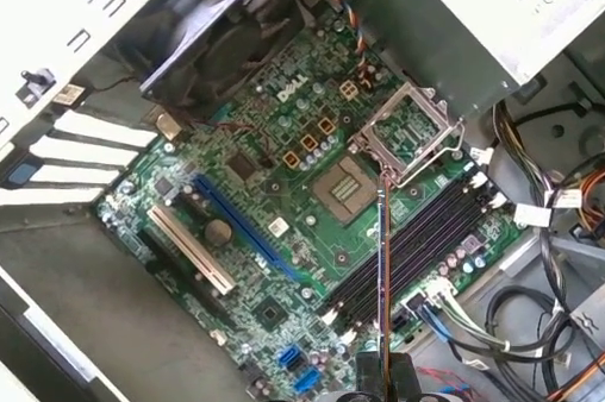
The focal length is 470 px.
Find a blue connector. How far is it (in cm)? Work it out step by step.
Pixel: (309, 378)
Endpoints: (297, 391), (319, 370)
Size in the image = sqrt((319 - 297)^2 + (391 - 370)^2) = 30 px
True size: about 2.4 cm
Distance = focal length * true size / size in the image = 470 * 2.4 / 30 = 37.6 cm
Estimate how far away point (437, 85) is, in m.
0.313
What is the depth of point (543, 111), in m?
0.356
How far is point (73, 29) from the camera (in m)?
0.202
